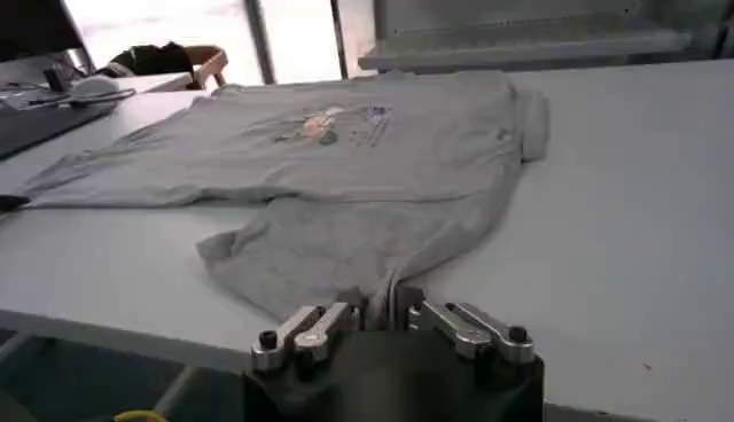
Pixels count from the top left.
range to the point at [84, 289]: 28 centimeters
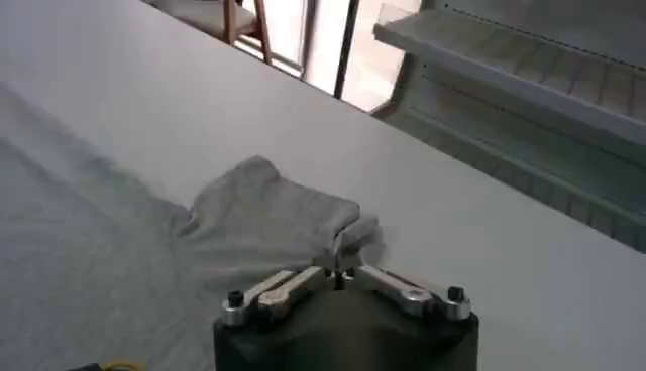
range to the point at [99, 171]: 24 centimeters
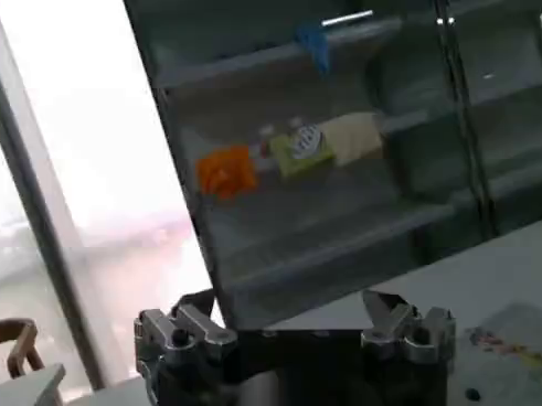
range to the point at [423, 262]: 170 centimeters
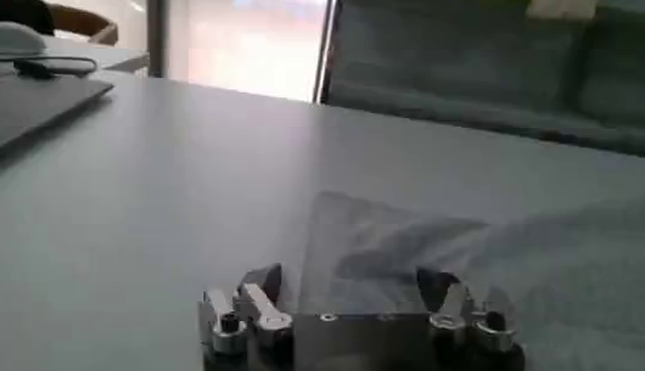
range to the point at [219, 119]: 46 centimeters
